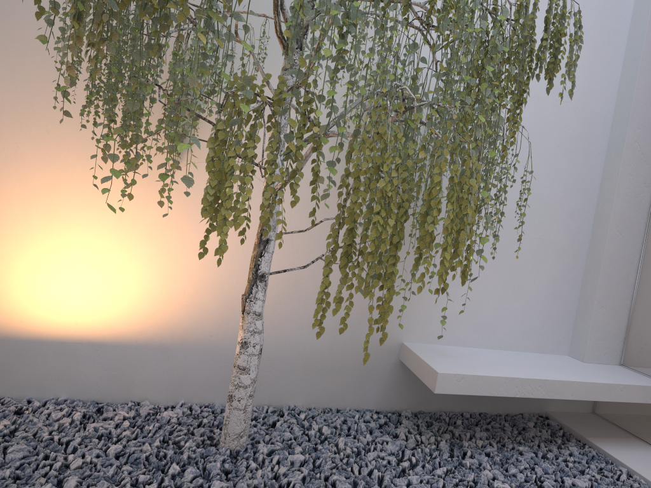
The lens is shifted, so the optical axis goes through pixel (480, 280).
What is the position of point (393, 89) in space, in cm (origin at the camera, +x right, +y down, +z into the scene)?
(-25, -55, 156)

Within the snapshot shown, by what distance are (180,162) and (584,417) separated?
9.31 feet

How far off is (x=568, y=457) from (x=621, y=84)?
2.36m

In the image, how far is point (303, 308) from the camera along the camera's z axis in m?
2.93

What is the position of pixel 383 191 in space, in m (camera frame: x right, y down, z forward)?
(-0.25, -0.23, 1.41)

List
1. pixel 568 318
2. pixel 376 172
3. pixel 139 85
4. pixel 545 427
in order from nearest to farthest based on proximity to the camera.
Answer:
pixel 376 172, pixel 139 85, pixel 545 427, pixel 568 318

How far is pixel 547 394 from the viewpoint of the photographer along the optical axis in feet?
9.11

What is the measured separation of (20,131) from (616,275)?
126 inches

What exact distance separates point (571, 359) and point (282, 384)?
1.78 metres

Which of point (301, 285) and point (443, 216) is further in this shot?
point (443, 216)

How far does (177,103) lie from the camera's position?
1761mm

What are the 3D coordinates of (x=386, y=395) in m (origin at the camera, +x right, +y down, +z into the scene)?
(-0.51, 0.68, 3.16)

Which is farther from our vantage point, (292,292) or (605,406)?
(605,406)

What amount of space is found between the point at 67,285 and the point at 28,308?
182 mm

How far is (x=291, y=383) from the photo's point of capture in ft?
9.67

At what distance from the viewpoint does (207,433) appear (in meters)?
2.44

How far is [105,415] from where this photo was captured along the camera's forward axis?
7.98ft

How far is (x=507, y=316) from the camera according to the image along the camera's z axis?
3.41 m

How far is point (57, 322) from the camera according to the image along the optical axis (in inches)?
98.9

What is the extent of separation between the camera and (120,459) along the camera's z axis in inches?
81.6

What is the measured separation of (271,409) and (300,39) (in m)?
1.83

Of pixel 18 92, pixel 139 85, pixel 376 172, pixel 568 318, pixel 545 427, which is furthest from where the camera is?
pixel 568 318

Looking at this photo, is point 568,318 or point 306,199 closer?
point 306,199
